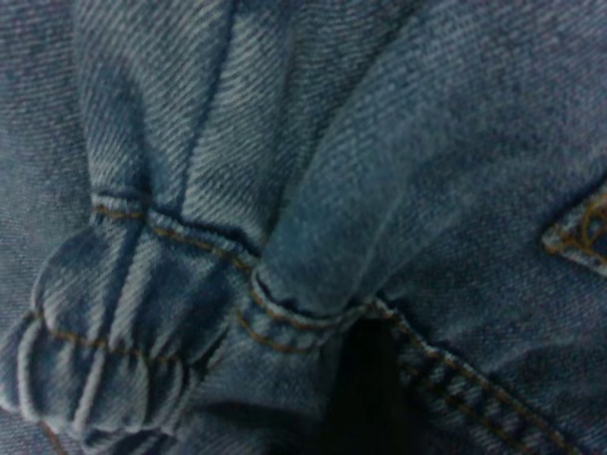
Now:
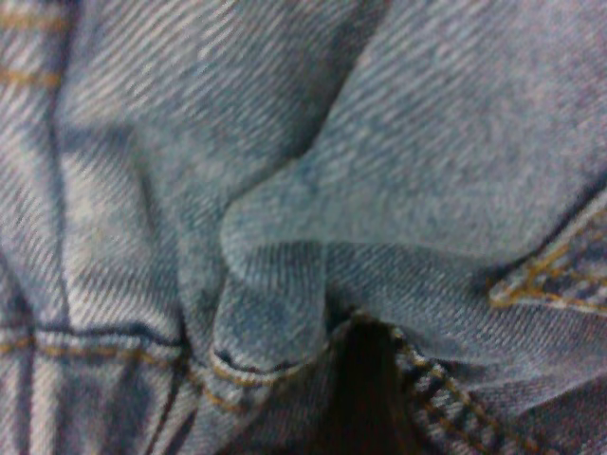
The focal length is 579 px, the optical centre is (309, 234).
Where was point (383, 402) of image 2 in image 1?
on the gripper
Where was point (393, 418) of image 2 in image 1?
on the gripper
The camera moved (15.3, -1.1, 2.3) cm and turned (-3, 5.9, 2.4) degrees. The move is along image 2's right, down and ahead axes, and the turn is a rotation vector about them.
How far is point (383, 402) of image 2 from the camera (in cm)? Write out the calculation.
In image 1: it moves with the camera, so can't triangulate
Estimated depth ~ 9.1 cm
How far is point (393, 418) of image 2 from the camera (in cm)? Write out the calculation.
In image 1: it moves with the camera, so can't triangulate
Estimated depth ~ 8.7 cm
